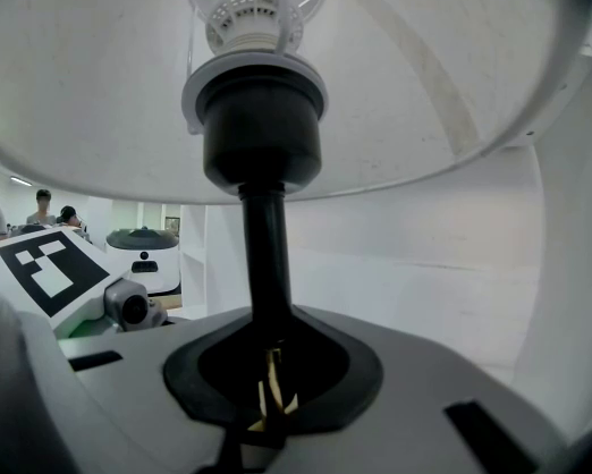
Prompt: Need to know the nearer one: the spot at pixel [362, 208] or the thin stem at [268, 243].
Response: The thin stem at [268, 243] is closest.

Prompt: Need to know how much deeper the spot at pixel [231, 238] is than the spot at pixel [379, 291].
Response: Something like 7.0 cm.

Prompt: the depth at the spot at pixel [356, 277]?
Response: Roughly 41.6 cm from the viewpoint.

